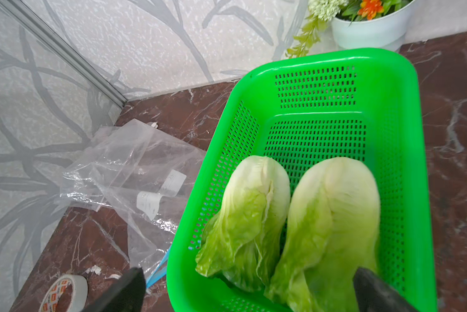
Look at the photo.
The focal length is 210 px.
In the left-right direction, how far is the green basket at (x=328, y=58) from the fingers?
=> 12.5 cm to the right
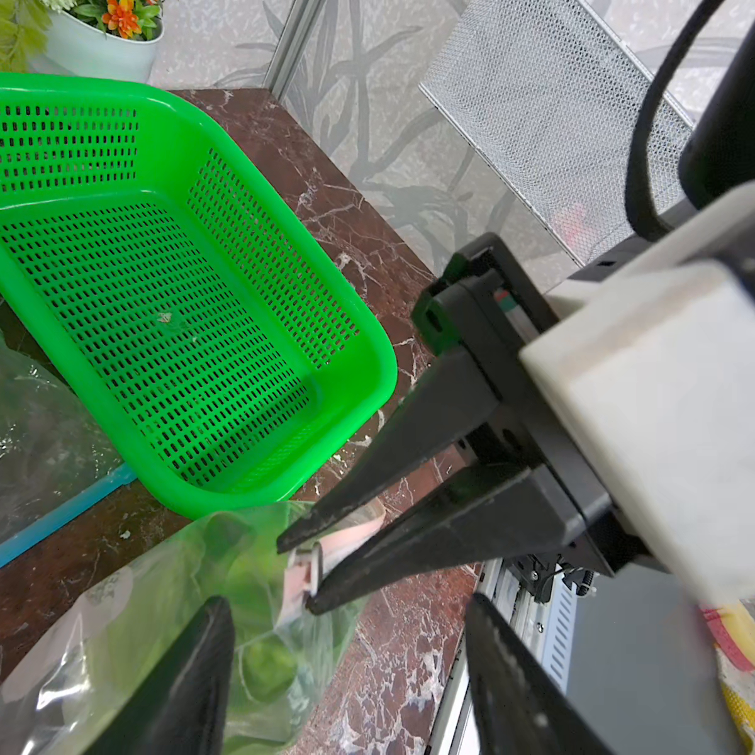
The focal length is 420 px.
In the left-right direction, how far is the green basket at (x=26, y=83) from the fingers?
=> 26.0 cm to the left
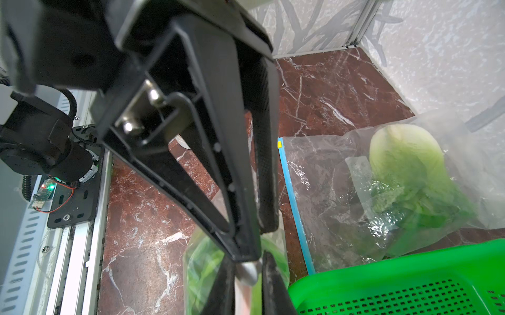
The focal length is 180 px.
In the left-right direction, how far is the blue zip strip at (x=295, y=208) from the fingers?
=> 8.8 cm to the right
